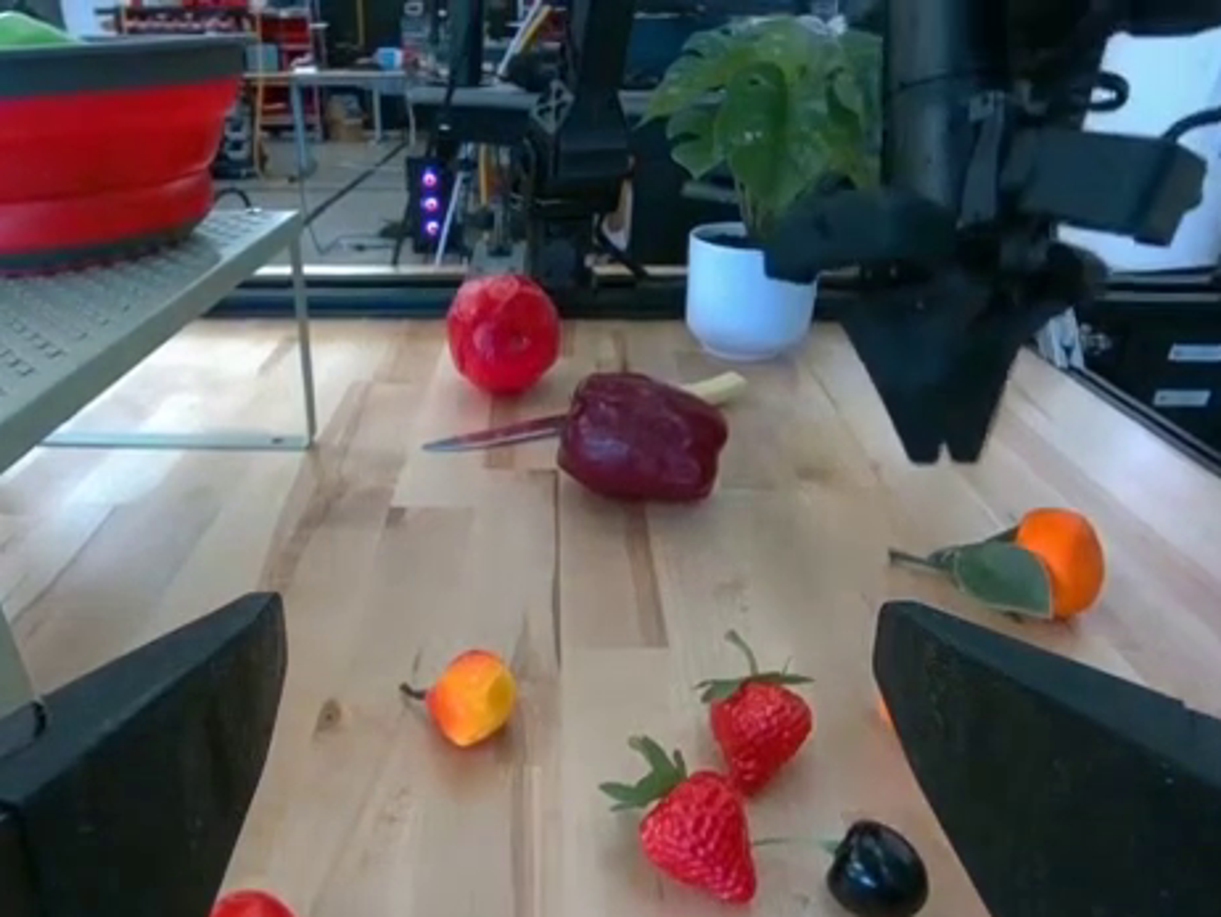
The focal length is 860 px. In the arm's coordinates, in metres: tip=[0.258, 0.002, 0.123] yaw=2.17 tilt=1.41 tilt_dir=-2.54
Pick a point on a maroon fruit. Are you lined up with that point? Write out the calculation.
Maroon fruit: at (646, 434)
Going straight down, the gripper lands: below the image
Error right in the image ≈ 0.061 m
Error up in the image ≈ 0.316 m
Image right, in the arm's axes = (cos(yaw), sin(yaw)) = (cos(2.17), sin(2.17)) = (-0.564, 0.826)
Image up, in the arm's axes = (-sin(yaw), cos(yaw)) = (-0.826, -0.564)
Move = error right × image right + error up × image up = 0.061 × (-0.564, 0.826) + 0.316 × (-0.826, -0.564) = (-0.295, -0.128) m
New position = tip + move = (0.258, 0.002) + (-0.295, -0.128) = (-0.037, -0.126) m
Length of the move = √((-0.295)² + (-0.128)²) = 0.322 m
Lined up (within 0.02 m)? 0.322 ≥ 0.02, so no
